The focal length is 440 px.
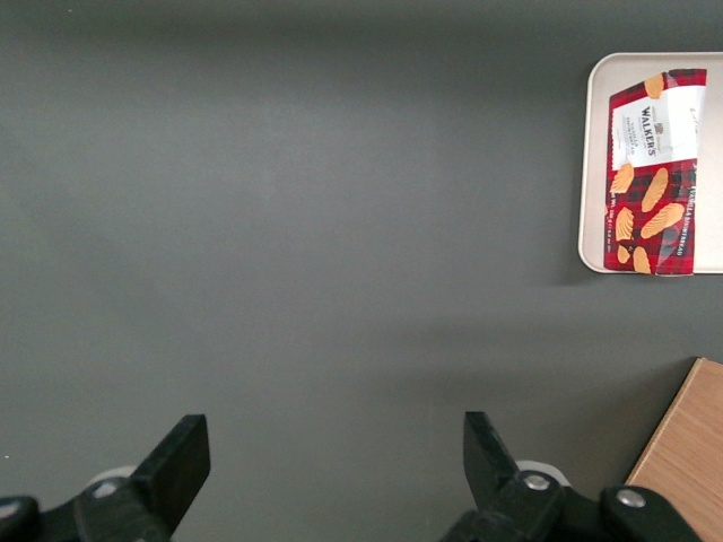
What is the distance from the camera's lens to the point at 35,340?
587 millimetres

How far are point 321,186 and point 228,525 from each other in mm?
490

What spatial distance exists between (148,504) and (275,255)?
0.469 meters

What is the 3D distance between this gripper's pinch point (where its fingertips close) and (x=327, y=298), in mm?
411

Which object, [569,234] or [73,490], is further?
[73,490]

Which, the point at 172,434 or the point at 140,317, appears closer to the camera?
the point at 172,434

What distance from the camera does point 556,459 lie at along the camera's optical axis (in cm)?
59.4

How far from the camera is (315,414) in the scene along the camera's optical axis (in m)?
0.593

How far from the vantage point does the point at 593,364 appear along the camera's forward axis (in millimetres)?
577

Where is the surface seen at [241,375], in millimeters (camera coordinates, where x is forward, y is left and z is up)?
(588, 166, -132)

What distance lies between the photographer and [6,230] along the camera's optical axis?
1.867ft

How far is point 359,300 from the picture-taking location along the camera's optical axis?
1.877 feet

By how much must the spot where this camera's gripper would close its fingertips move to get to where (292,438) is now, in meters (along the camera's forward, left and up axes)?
(0.435, 0.087, -0.169)

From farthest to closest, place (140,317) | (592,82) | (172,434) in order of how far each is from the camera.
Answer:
(140,317) > (592,82) > (172,434)

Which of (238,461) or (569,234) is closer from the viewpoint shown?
(569,234)

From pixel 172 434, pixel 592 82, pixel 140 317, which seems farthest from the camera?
pixel 140 317

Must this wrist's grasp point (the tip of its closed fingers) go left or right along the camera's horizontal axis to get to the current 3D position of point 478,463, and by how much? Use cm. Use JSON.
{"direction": "right", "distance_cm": 4.5}

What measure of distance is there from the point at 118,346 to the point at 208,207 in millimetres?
227

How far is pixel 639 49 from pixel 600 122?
9.5 centimetres

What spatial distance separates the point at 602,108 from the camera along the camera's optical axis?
1.754ft

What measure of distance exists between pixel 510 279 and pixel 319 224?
0.256 metres

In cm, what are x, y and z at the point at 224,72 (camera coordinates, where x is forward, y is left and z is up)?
(53.9, 17.4, 25.3)

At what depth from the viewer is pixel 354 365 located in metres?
0.583

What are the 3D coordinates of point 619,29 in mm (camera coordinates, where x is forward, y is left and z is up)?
(524, -307, 298)

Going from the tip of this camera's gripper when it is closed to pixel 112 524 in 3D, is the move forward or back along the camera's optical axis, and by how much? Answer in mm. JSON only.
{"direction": "back", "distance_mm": 77}

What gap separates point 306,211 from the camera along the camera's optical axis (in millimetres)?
559

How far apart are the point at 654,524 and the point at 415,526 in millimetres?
604
